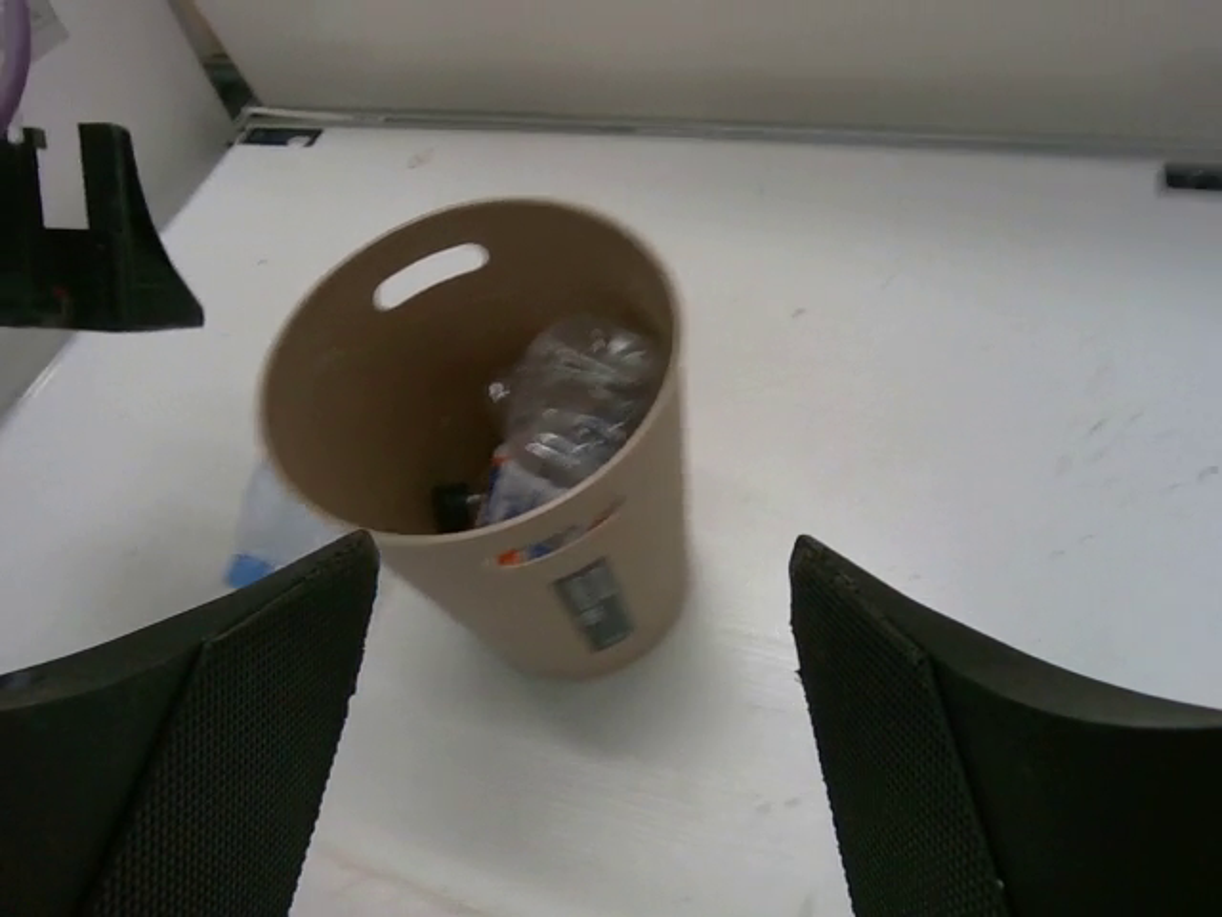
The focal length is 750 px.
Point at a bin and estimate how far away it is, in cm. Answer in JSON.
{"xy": [375, 392], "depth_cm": 40.8}
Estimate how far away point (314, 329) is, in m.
0.367
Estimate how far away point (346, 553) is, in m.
0.136
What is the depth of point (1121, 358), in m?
0.558
